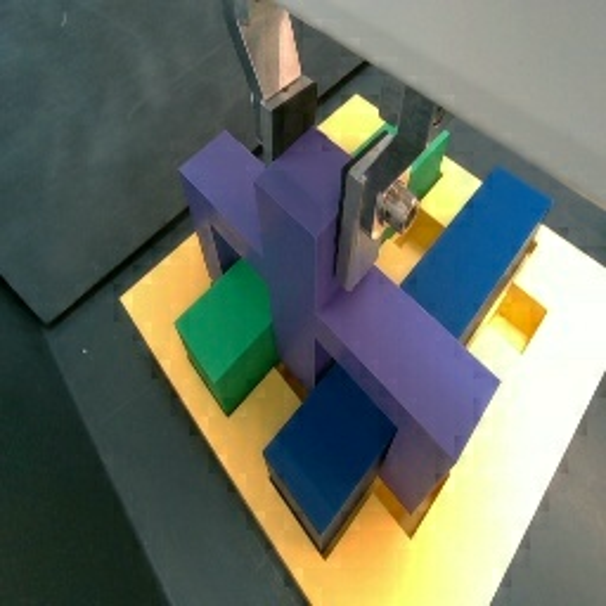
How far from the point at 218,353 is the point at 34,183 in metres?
0.21

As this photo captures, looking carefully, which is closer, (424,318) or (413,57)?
(413,57)

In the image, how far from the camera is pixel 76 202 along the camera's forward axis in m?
0.30

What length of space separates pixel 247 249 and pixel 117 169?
200 mm

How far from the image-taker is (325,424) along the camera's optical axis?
16.7cm

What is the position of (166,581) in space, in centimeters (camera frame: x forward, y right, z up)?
(21.6, -7.6, -12.1)

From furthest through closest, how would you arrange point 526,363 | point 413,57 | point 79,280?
point 79,280, point 526,363, point 413,57

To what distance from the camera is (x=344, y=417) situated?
0.551 feet

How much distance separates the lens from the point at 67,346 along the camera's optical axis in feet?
0.95

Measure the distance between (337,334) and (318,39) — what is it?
13.24 inches

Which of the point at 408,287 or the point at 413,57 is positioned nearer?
the point at 413,57

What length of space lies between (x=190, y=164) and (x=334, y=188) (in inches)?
3.55

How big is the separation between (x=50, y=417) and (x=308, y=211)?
20.9 cm

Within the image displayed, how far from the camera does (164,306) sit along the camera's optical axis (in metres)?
0.24

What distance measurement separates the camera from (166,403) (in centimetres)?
26.4

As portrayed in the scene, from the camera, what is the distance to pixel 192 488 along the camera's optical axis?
0.780ft

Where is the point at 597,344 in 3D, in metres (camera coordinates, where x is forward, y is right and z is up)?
(0.208, 0.171, -0.017)

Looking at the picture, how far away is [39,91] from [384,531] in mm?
331

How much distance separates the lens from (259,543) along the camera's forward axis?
221 millimetres

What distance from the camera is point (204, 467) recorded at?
243mm

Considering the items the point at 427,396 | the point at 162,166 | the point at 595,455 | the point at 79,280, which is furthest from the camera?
the point at 162,166

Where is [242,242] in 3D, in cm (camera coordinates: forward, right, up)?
(17.0, -2.4, 2.2)

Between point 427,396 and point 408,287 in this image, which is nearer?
point 427,396
